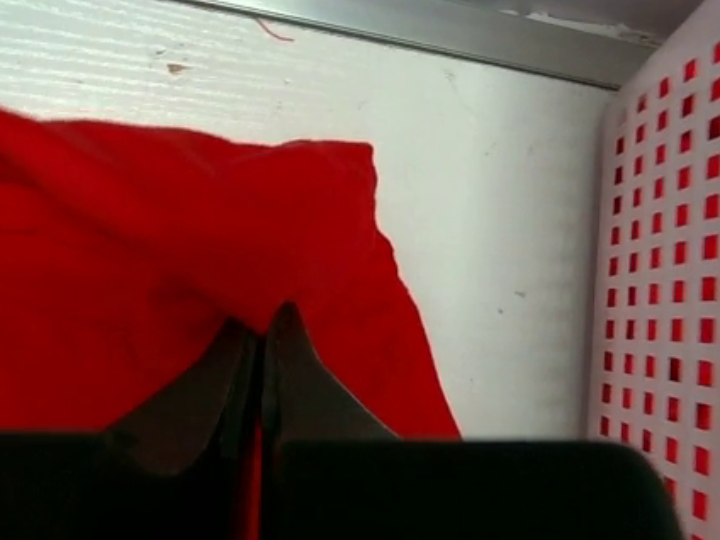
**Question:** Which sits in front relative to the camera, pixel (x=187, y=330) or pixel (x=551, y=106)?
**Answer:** Pixel (x=187, y=330).

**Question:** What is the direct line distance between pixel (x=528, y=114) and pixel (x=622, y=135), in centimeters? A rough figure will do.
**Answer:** 3 centimeters.

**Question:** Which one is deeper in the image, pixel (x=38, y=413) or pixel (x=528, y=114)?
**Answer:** Pixel (x=528, y=114).

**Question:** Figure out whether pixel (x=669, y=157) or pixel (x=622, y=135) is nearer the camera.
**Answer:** Pixel (x=669, y=157).

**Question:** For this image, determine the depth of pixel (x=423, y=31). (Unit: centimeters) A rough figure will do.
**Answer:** 24 centimeters.

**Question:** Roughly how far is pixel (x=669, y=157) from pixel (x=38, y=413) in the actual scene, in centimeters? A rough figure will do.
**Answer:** 19 centimeters.

